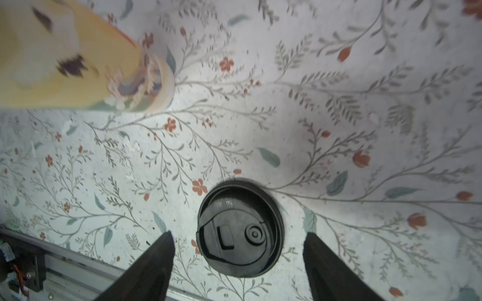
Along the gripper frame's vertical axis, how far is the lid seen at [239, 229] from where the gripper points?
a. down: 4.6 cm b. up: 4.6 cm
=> a. down: 4.6 cm
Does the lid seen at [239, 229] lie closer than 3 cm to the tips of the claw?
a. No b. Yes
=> a. No
